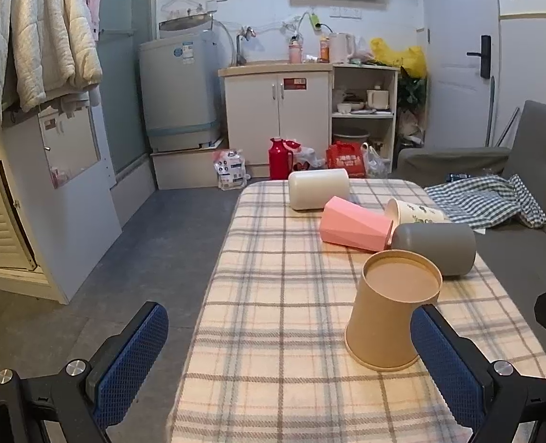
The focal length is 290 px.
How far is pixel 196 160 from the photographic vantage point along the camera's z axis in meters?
1.937

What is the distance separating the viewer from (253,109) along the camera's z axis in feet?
6.093

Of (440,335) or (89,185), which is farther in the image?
(89,185)

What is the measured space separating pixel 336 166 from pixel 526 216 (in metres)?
1.237

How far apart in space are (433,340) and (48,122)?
133.0 cm

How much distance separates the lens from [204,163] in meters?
1.945

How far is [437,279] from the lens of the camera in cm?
22.6

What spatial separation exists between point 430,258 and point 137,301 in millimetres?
1069

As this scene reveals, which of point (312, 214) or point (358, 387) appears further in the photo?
point (312, 214)

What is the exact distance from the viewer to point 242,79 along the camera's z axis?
1.762m

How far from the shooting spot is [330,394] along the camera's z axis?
0.735ft

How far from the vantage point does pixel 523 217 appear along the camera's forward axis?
0.755m

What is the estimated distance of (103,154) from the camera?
53.87 inches

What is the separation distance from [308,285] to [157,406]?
0.654 m

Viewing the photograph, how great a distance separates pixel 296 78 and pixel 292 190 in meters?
1.531

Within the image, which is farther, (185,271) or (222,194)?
(222,194)

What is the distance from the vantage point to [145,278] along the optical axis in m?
1.178

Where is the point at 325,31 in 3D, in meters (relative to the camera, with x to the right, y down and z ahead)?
(0.389, -1.467, 1.907)

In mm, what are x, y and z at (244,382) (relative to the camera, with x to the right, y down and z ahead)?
(-28, 147, 241)

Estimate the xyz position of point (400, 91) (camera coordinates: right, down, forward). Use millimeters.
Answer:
(922, -956, 1850)

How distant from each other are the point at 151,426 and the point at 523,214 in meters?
1.350

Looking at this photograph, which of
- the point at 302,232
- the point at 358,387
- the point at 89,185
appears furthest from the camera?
the point at 89,185

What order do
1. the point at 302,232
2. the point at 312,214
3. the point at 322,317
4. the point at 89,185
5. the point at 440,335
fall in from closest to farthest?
the point at 440,335 < the point at 322,317 < the point at 302,232 < the point at 312,214 < the point at 89,185
